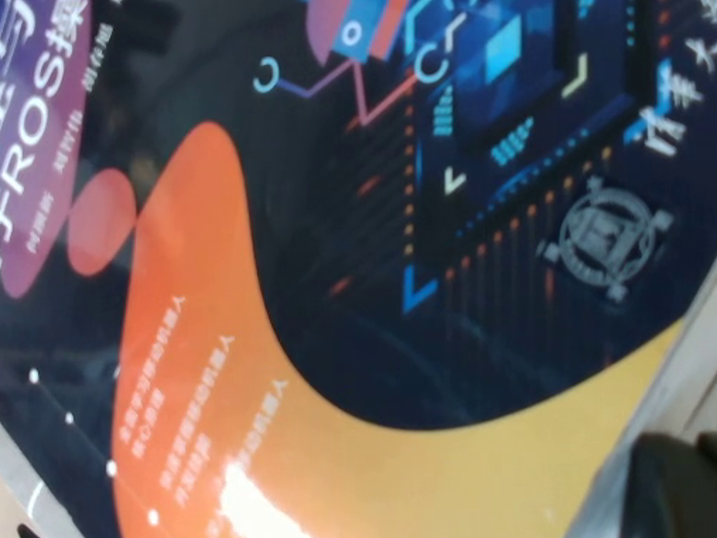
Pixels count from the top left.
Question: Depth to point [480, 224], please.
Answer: About 134 mm.

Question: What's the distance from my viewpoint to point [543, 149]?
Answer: About 129 mm.

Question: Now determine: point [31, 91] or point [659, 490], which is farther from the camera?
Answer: Point [31, 91].

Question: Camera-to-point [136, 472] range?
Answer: About 179 mm.

